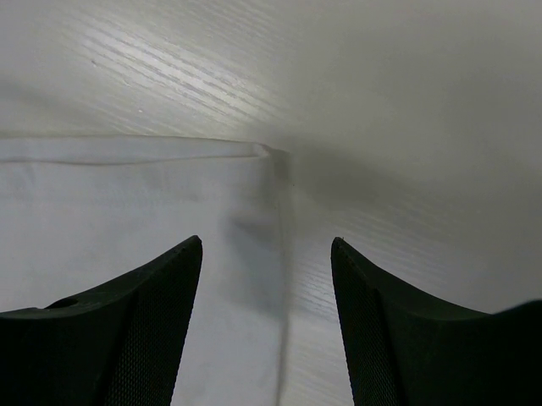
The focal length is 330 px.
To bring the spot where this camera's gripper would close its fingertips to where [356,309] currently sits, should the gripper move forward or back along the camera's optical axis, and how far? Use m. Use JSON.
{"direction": "back", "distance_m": 0.052}

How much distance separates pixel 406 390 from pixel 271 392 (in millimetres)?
169

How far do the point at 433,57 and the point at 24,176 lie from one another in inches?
8.22

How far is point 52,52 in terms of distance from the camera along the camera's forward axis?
0.506 ft

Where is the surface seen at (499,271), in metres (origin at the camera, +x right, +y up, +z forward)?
(0.113, -0.036, 0.168)

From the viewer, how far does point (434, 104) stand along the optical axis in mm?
146

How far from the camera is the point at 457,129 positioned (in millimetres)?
148

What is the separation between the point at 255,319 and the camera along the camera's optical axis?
0.630 ft

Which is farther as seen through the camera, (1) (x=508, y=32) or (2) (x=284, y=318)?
(2) (x=284, y=318)

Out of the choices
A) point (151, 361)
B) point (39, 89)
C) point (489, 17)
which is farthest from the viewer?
point (39, 89)

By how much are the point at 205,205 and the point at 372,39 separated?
110 millimetres

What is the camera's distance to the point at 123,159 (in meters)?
0.168

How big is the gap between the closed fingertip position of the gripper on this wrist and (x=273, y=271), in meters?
0.037

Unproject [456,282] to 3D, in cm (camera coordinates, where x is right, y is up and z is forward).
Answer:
(9.3, -4.3, 17.2)

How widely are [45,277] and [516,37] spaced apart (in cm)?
26.3

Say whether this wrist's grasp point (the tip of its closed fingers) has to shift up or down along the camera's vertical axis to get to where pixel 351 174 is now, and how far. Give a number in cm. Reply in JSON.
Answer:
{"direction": "up", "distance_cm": 3.2}

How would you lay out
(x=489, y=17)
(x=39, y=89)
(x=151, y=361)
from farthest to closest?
(x=39, y=89) → (x=489, y=17) → (x=151, y=361)

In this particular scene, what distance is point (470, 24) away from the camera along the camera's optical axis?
135 millimetres

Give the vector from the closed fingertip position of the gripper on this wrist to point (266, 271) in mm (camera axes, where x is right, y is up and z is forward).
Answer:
(-1, -20, 32)

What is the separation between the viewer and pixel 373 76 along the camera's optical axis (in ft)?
0.474

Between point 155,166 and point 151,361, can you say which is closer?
point 151,361

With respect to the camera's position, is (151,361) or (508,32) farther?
(508,32)

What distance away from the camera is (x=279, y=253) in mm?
177

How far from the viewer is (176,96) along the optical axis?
6.12 inches

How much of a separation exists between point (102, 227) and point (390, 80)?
164 millimetres

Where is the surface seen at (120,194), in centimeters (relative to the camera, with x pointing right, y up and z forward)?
(-8.3, 0.3, 17.4)

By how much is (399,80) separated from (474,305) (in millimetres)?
124
